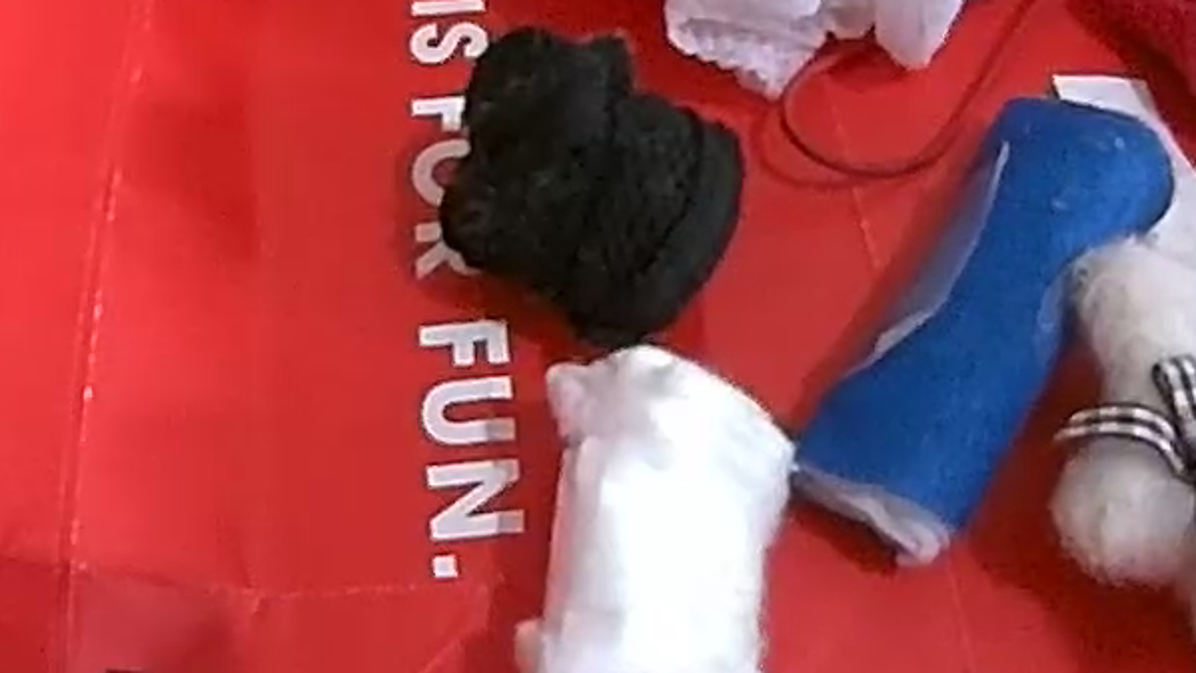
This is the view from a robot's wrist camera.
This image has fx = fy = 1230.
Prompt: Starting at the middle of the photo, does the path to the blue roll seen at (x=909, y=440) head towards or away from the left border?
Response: Away from.

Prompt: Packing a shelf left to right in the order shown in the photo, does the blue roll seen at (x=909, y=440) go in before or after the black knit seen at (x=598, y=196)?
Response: After.

